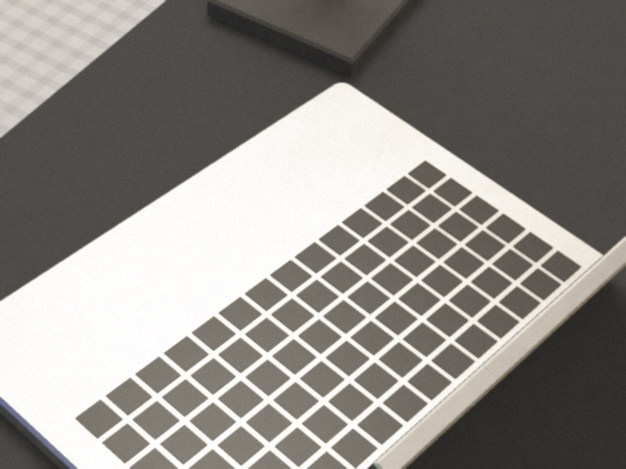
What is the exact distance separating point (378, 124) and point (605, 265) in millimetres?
317

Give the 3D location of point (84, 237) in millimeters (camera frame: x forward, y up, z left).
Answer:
(740, -2, 124)

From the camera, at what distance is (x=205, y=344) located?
683mm

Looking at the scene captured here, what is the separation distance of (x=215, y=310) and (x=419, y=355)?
106mm

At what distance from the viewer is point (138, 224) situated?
734 millimetres

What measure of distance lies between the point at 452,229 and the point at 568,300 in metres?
0.261

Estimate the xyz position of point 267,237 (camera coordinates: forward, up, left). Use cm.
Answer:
(73.7, -0.2, 2.5)

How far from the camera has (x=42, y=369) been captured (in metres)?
0.663

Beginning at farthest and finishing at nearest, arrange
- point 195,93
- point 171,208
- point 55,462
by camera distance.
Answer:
point 195,93, point 171,208, point 55,462

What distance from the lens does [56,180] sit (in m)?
0.767

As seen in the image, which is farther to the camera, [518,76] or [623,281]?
[518,76]

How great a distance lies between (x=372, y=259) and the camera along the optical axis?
0.732 meters

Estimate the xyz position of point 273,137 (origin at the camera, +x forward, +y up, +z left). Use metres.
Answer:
(0.791, 0.056, 0.023)

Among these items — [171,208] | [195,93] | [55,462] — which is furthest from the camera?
[195,93]

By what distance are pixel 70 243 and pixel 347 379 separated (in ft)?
0.566

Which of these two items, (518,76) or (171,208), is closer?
(171,208)

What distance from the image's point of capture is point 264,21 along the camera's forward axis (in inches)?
33.83

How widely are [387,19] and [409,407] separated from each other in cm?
30.3

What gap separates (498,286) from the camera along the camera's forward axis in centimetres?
72.8

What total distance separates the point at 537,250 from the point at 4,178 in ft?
0.980

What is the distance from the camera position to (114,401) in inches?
25.73

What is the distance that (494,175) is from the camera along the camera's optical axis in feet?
2.642

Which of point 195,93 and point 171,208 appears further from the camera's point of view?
point 195,93
